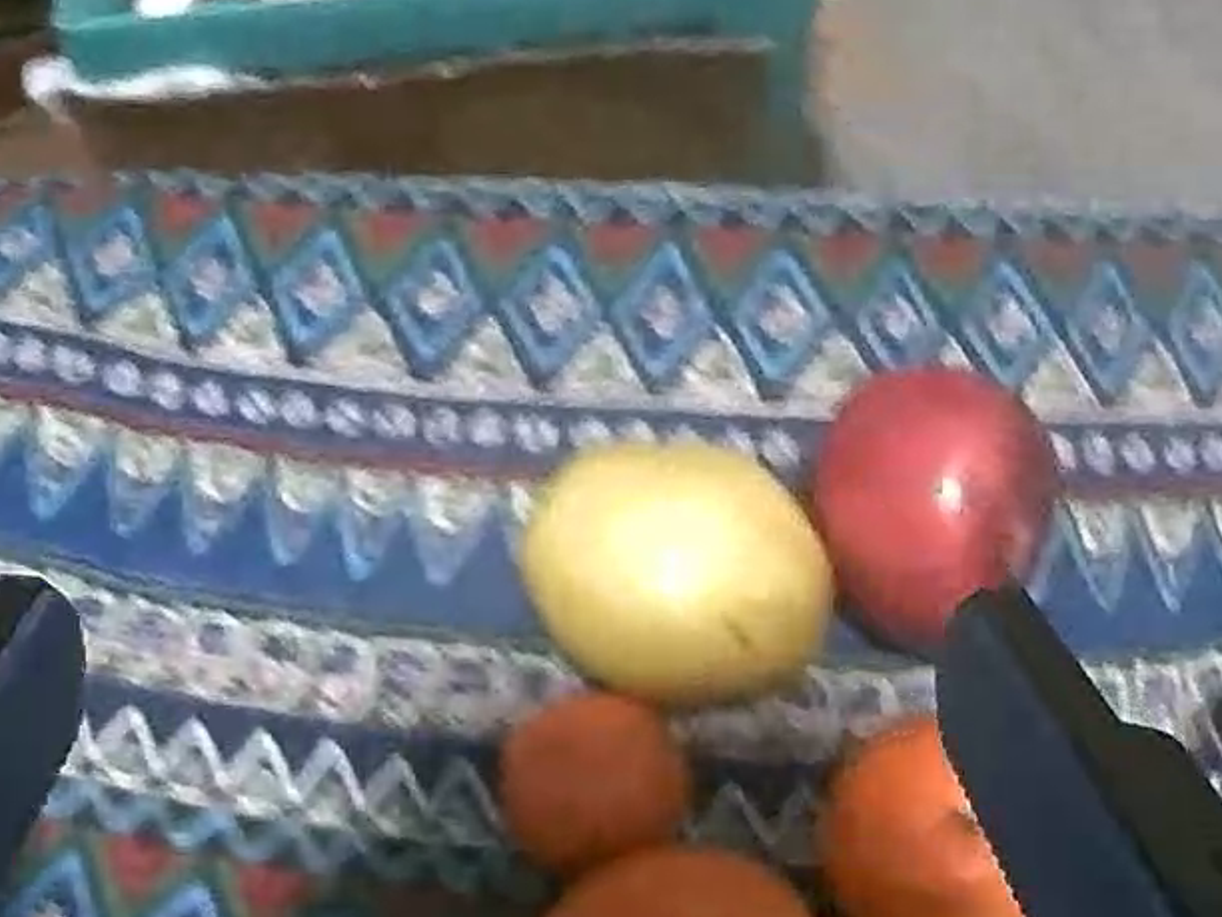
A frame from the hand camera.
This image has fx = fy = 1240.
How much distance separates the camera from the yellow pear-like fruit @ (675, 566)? around 11.0 inches
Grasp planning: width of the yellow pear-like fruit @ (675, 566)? around 3.0 inches
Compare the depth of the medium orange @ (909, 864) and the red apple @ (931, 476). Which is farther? the red apple
